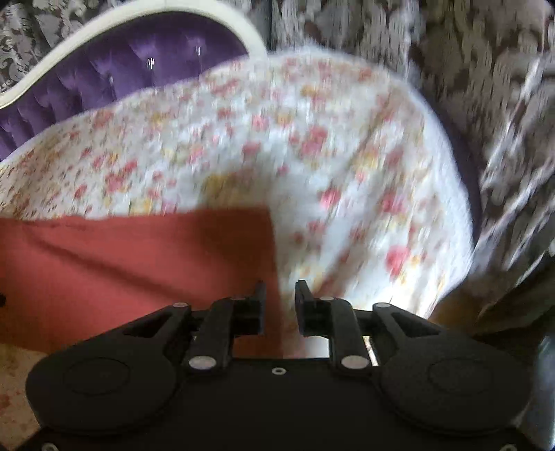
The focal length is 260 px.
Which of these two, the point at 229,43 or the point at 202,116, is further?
the point at 229,43

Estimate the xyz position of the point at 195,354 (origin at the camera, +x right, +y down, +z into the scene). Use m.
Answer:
(-0.022, 0.033, 0.059)

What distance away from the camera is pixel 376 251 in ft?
0.675

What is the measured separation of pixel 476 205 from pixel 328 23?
0.488m

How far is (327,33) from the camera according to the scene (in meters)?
0.462

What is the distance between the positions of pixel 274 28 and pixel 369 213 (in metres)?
0.487

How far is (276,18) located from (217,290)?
552 millimetres

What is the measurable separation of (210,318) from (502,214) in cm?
54.1

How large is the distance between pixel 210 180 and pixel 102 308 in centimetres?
18.8

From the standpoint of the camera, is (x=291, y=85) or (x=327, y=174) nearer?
(x=327, y=174)

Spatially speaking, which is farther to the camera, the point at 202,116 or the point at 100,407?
the point at 202,116

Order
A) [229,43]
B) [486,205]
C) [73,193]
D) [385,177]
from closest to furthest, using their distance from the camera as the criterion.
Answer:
[385,177]
[73,193]
[486,205]
[229,43]

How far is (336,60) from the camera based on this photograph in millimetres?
453

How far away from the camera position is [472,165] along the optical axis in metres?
0.323

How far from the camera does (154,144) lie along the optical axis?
1.095ft

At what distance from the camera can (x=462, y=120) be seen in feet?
1.106

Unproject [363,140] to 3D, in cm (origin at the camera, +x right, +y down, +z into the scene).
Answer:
(10.8, -11.5, 31.2)

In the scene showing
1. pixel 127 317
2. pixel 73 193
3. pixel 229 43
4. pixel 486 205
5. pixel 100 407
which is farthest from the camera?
pixel 229 43

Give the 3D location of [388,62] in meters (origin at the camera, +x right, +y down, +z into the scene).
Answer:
(0.230, -0.353, 0.432)

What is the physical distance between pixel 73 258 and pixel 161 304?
0.149 meters

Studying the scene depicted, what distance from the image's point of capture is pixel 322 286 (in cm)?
21.8

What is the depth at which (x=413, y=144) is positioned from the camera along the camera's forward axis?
0.266m

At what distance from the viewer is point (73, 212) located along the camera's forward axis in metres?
0.284
